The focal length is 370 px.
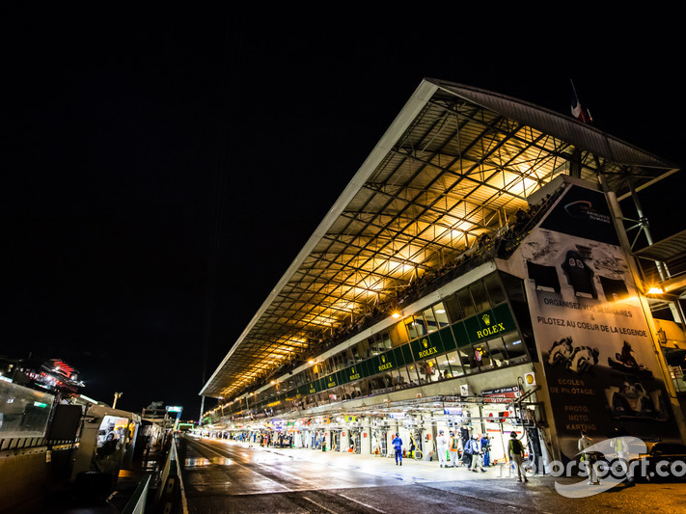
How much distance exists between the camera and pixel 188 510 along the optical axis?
25.9ft

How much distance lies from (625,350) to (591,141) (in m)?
12.0

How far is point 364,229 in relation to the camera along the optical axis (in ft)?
88.8

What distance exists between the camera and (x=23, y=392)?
27.1 feet

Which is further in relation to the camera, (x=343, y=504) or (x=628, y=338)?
(x=628, y=338)

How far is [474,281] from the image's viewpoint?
67.6ft

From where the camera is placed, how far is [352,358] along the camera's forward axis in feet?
117

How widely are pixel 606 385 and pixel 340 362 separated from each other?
2451 cm

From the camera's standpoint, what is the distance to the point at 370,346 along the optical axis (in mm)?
32671

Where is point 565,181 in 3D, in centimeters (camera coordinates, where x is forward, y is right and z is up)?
(2112, 1278, 431)

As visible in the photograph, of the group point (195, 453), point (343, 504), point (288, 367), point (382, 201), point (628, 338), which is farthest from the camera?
point (288, 367)

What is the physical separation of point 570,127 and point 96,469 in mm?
26722

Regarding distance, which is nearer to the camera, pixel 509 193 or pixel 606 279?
pixel 606 279

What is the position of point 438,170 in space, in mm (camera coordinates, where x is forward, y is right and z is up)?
(22586, 5875, 5336)

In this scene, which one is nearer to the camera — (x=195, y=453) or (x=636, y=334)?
(x=636, y=334)

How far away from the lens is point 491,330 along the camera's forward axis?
20.2 meters

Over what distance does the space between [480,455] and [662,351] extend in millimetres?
11810

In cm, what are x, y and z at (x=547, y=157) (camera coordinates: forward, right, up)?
(2282, 1268, 616)

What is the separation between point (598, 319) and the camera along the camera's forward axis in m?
19.2

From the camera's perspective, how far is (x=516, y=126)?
19.9m

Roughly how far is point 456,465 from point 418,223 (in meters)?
15.7

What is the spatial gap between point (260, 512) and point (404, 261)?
25.0 m

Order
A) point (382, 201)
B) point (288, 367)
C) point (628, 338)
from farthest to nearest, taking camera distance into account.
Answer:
point (288, 367) → point (382, 201) → point (628, 338)
